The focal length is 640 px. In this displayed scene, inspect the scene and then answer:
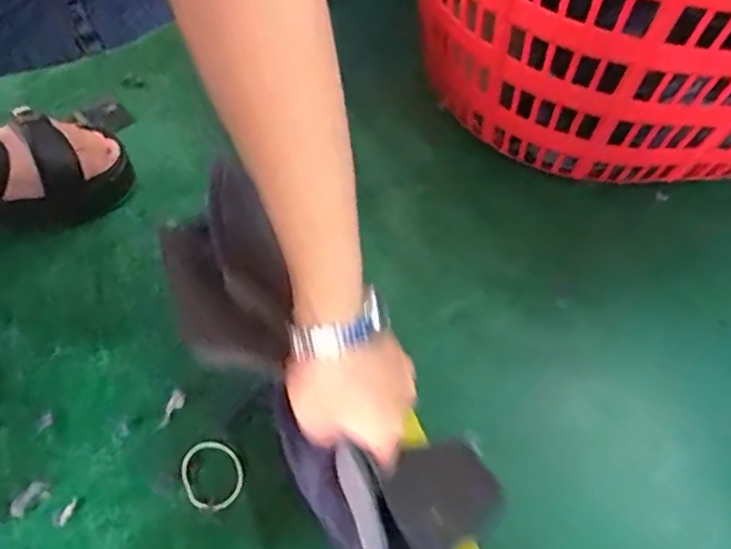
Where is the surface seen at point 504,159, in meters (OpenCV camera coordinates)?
(0.135, -0.112, 0.616)

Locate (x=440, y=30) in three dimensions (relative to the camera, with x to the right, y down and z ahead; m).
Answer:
(0.067, -0.218, 0.568)

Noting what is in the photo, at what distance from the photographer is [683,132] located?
0.51m

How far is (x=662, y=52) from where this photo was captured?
441 mm

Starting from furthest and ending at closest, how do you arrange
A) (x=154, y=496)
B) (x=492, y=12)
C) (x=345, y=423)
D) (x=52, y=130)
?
1. (x=52, y=130)
2. (x=492, y=12)
3. (x=154, y=496)
4. (x=345, y=423)

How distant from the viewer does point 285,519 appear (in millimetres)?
432

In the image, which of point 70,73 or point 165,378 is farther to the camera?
point 70,73

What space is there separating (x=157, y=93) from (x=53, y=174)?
6.77 inches

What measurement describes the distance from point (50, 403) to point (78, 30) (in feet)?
0.87

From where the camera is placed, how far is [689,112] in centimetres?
49.0

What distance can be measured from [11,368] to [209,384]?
0.507ft

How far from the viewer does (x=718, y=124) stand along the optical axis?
0.50 m

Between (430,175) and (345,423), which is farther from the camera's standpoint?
(430,175)

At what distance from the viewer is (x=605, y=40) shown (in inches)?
17.65

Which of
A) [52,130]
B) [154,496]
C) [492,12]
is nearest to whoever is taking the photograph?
[154,496]

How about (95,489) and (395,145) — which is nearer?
(95,489)

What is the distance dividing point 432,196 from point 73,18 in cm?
33.6

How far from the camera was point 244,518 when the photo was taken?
432mm

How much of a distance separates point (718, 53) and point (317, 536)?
0.43 meters

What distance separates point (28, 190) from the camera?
51.4cm

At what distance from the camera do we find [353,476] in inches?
14.30

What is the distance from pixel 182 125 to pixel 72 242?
0.16 meters

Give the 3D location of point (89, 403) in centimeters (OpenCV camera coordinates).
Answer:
(-20.5, 9.6, 47.3)
